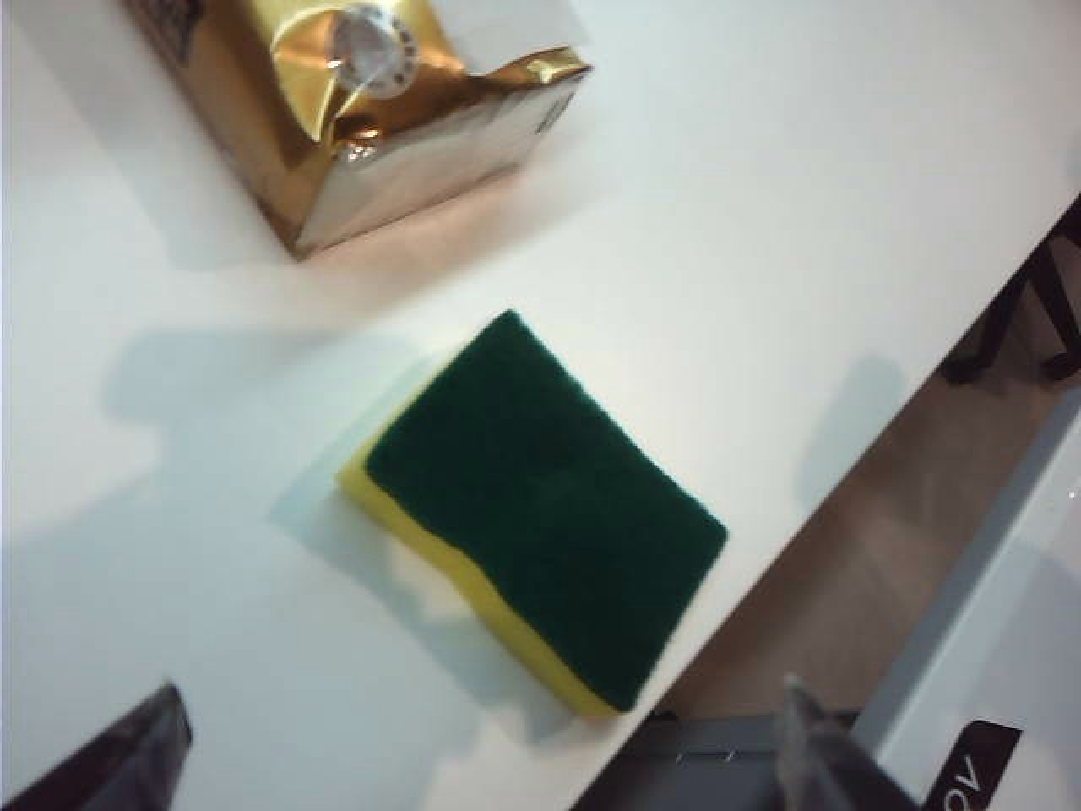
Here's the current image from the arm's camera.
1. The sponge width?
~69 mm
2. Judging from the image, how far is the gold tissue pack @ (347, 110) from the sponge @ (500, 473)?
~103 mm
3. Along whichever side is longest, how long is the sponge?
~100 mm
